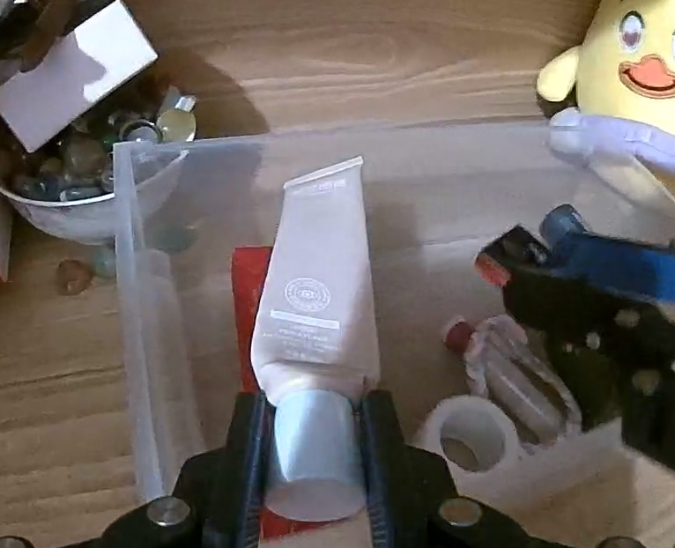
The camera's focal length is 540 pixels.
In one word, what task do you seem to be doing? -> Sorting
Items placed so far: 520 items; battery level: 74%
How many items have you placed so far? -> 520 items
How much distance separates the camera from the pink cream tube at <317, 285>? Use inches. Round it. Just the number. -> 6
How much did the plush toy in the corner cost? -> Can't tell from the photo
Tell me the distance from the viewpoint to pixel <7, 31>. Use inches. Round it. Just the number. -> 8
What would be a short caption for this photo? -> Robot gripper holding a squeeze tube
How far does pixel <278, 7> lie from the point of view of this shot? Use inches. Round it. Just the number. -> 11
